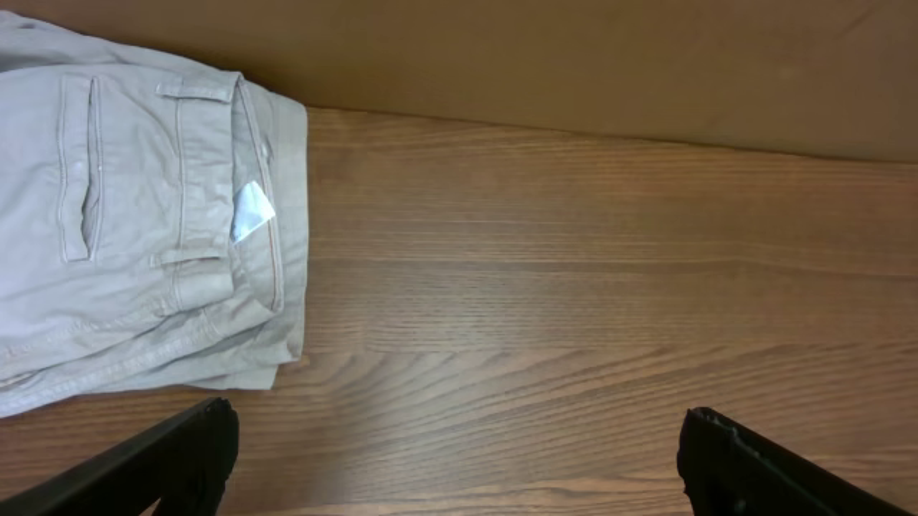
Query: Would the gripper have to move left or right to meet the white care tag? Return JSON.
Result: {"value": "left"}
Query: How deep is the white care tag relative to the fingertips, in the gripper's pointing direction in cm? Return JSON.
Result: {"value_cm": 30}
